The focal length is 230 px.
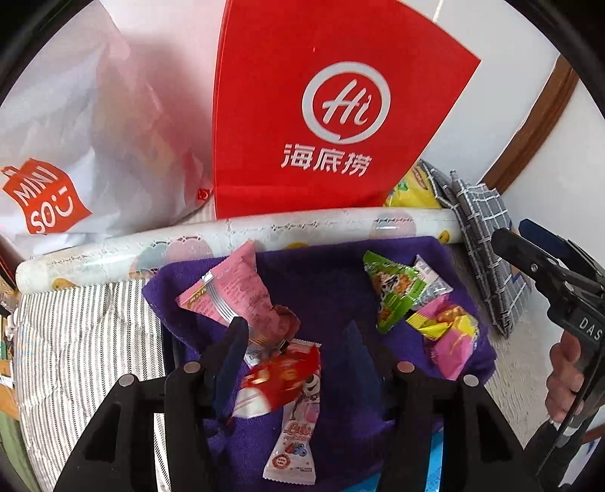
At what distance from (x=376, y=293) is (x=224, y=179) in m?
0.198

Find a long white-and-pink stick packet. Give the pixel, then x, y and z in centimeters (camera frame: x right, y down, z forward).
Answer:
(296, 428), at (-0.1, 12.3, 14.2)

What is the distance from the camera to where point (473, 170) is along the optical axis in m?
0.444

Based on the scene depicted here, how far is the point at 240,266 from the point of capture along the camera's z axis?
0.167 m

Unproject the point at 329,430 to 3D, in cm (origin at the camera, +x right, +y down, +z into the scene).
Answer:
(2.7, 14.1, 15.8)

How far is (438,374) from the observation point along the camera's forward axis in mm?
205

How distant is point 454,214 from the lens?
1.078 feet

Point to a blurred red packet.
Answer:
[280, 374]

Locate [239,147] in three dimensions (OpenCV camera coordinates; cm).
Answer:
(-5.2, -10.3, 18.6)

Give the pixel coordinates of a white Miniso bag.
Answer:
(76, 151)

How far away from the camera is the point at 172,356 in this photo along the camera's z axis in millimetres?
142

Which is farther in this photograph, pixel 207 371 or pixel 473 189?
pixel 473 189

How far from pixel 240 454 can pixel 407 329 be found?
20.6 cm

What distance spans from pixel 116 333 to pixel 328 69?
29.2 cm

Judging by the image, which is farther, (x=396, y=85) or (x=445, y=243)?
(x=445, y=243)

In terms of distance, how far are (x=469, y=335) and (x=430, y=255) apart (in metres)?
0.139

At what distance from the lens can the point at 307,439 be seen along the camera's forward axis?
0.137 meters

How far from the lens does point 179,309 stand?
0.170 metres

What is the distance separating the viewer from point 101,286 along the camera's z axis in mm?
177

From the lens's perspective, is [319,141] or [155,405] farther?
[319,141]

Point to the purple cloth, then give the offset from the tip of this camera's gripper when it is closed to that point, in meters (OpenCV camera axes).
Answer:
(326, 272), offset (0.029, -0.025, 0.107)

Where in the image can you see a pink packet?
[235,291]
